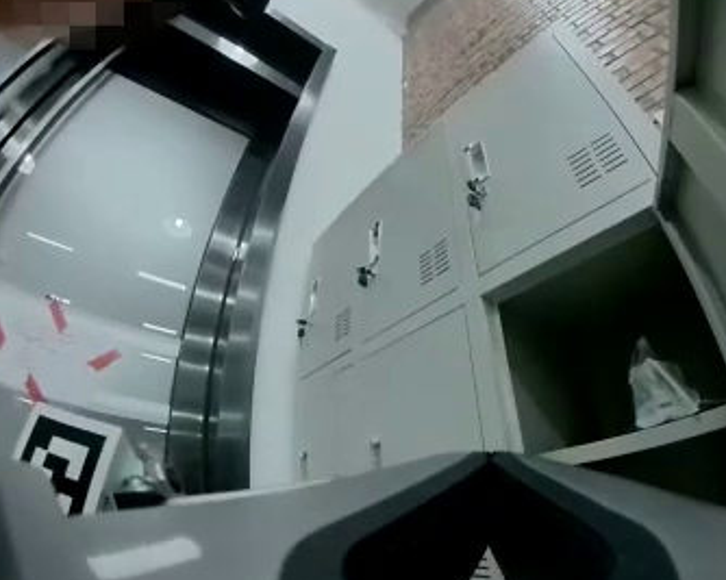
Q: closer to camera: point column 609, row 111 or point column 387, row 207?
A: Point column 609, row 111.
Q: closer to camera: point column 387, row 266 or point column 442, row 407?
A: Point column 442, row 407.
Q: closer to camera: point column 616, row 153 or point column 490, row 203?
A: Point column 616, row 153.
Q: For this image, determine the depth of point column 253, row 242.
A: 99.4 centimetres.
